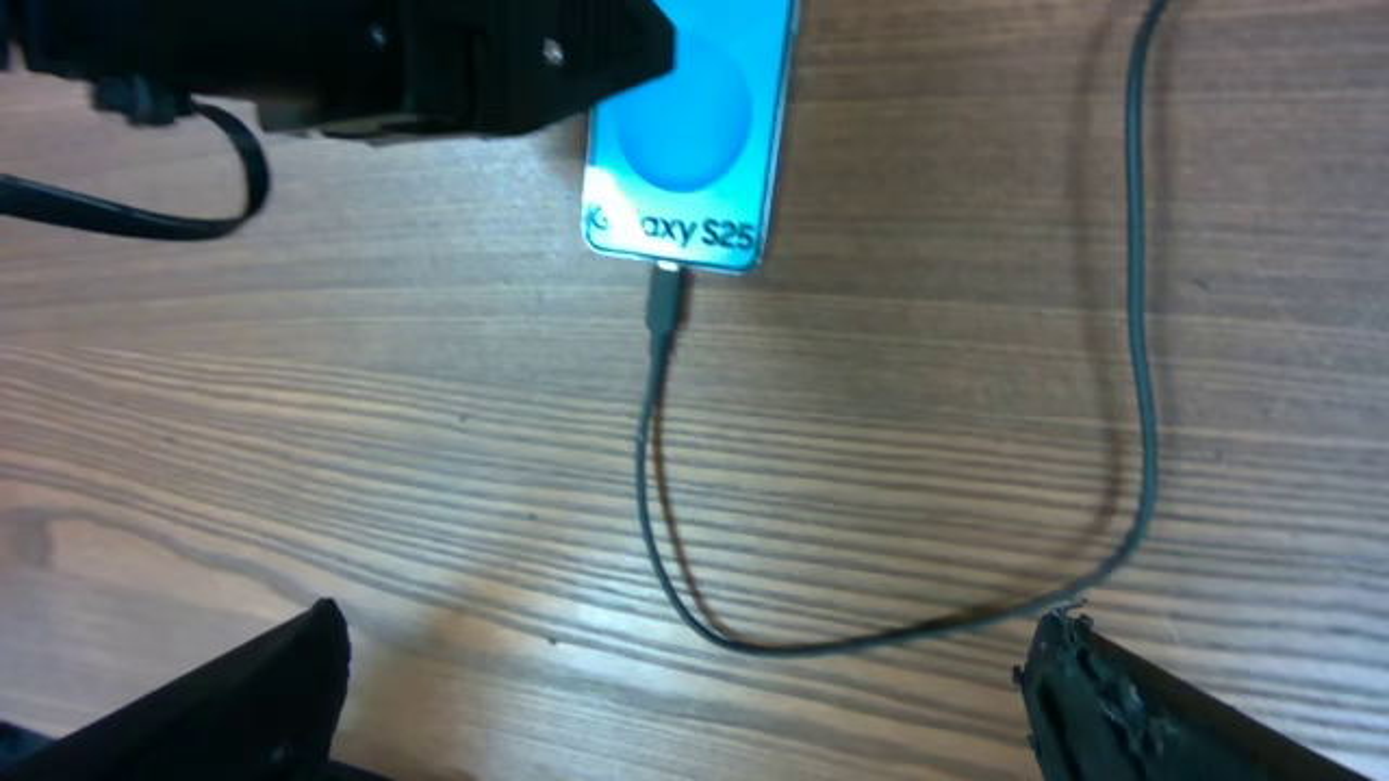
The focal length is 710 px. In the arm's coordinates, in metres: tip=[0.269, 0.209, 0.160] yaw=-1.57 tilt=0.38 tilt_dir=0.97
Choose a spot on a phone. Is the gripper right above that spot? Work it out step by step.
Phone: pixel (686, 131)
Going straight down, the gripper lands at: (840, 390)
Offset right in the image ≈ -0.056 m
Offset up in the image ≈ 0.090 m
Image right, in the arm's axes = (cos(yaw), sin(yaw)) = (cos(-1.57), sin(-1.57)) = (0.001, -1.000)
Image up, in the arm's axes = (-sin(yaw), cos(yaw)) = (1.000, 0.001)
Move = offset right * image right + offset up * image up = -0.056 * (0.001, -1.000) + 0.090 * (1.000, 0.001) = (0.090, 0.056) m
Goal = tip + move = (0.269, 0.209) + (0.090, 0.056) = (0.359, 0.265) m
Distance to move = sqrt(0.090^2 + 0.056^2) = 0.106 m
Lined up (within 0.02 m)? 0.106 >= 0.02, so no
